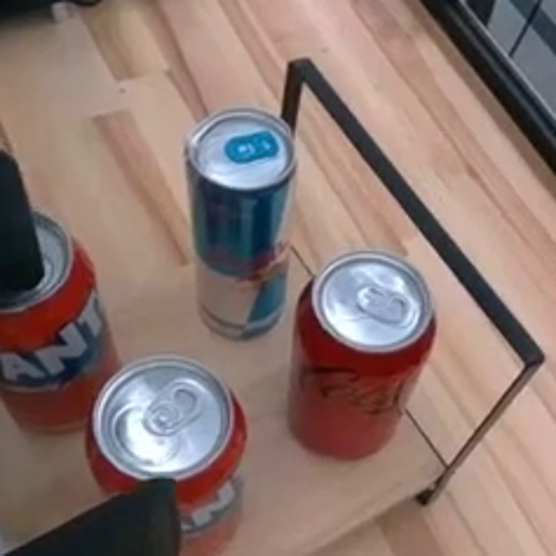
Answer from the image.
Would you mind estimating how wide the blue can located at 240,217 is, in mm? 46
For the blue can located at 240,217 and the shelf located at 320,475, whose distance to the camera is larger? shelf
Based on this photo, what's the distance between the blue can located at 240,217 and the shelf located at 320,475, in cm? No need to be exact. 15
